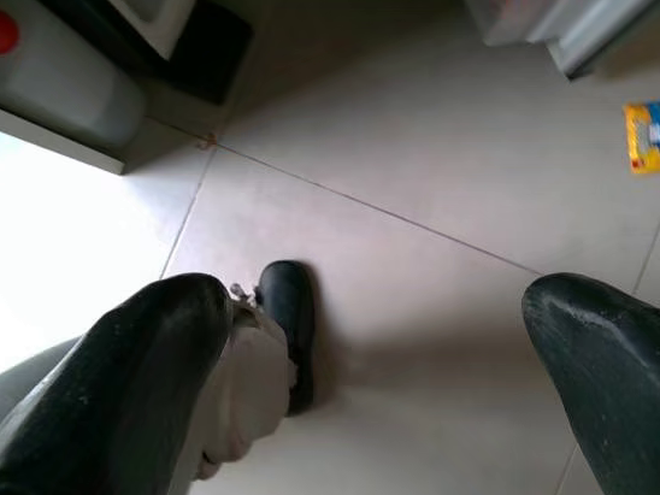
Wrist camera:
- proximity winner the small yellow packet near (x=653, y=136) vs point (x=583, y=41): Point (x=583, y=41).
